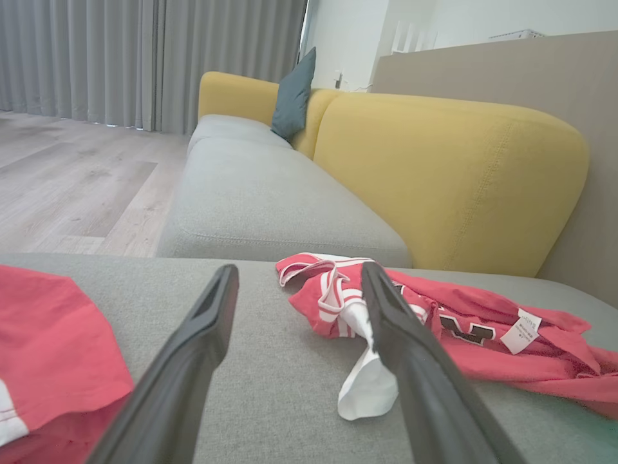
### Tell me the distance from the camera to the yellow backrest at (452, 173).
about 71.9 cm

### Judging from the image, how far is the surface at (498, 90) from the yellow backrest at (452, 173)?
about 51.1 cm

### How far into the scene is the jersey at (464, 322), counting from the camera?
about 33.1 cm

